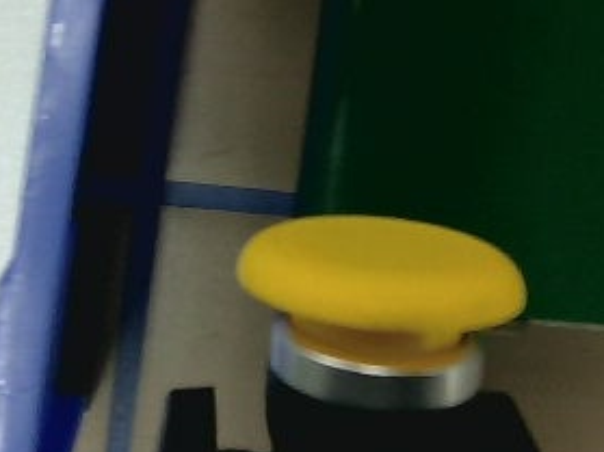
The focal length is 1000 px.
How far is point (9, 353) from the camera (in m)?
0.255
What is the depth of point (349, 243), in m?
0.163
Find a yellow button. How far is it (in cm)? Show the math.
Pixel: (360, 273)
Endpoints: (239, 263), (525, 297)
Apparent size = sqrt((525 - 239)^2 + (297 - 263)^2) = 288 px
Physical size: about 4.6 cm
Depth = focal length * physical size / apparent size = 1000 * 4.6 / 288 = 16.0 cm
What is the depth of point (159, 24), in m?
0.364
